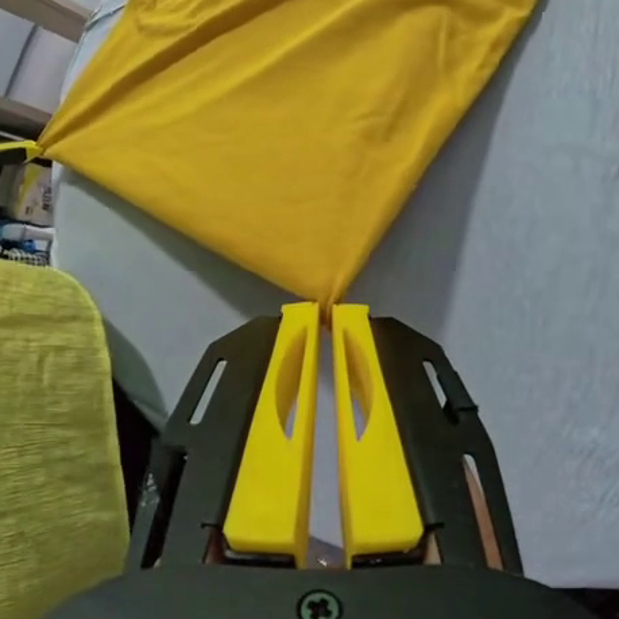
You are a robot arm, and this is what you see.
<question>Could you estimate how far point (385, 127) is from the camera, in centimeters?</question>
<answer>26.8 centimetres</answer>
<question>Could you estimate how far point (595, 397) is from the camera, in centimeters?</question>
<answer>21.3 centimetres</answer>
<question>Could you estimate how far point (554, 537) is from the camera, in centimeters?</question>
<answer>21.4 centimetres</answer>
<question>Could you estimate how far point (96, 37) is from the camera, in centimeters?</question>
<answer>63.8 centimetres</answer>
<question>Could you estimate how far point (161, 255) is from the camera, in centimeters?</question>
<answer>43.6 centimetres</answer>
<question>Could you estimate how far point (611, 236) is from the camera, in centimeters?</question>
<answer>21.2 centimetres</answer>
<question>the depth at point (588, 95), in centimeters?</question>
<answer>21.8 centimetres</answer>
